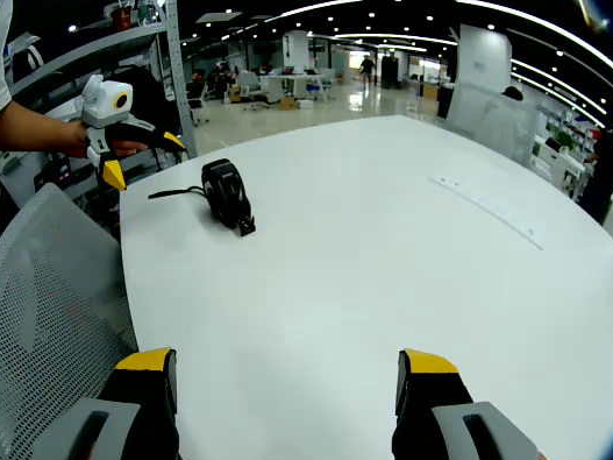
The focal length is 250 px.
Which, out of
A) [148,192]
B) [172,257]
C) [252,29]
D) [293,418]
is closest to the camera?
[293,418]

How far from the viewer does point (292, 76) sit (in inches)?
160.91

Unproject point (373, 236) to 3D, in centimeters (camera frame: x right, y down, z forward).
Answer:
(8.8, 0.9, 31.2)

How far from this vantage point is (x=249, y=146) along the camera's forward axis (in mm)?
622

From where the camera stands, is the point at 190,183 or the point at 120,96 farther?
the point at 190,183

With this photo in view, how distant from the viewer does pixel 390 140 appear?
0.629m

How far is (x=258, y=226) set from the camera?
345 mm

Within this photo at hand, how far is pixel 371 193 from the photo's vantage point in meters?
0.397

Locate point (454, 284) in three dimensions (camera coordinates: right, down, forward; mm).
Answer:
(173, 63, 246)

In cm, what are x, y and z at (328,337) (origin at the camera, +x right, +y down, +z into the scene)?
(2.1, 9.6, 20.7)

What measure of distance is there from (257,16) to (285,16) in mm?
675

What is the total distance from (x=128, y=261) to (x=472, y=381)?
44.4 centimetres

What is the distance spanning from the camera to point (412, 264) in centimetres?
27.3

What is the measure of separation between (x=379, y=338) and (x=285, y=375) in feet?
0.296

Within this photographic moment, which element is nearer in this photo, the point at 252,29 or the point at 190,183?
the point at 190,183

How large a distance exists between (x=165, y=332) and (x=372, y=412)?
20.4 cm

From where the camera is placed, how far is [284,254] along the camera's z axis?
11.50 inches

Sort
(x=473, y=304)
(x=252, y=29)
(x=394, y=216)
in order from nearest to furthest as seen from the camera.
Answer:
(x=473, y=304) → (x=394, y=216) → (x=252, y=29)

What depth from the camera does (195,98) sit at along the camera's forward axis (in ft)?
13.406

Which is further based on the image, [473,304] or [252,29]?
[252,29]

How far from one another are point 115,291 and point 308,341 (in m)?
0.265

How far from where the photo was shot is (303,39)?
4412 mm

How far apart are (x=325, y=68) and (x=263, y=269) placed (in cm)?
597.6
